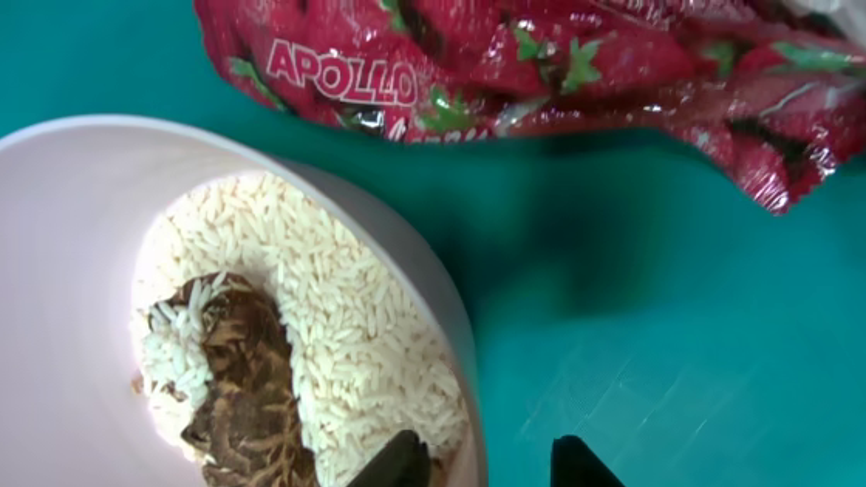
(1) Which image direction, left or right, takes a centred tool away from the brown scrap at (243,404)?
A: left
B: right
Solution: B
(2) Would a rule saying the gripper must be to the right of the brown scrap at (243,404), in the camera's view, be satisfied?
A: no
B: yes
Solution: B
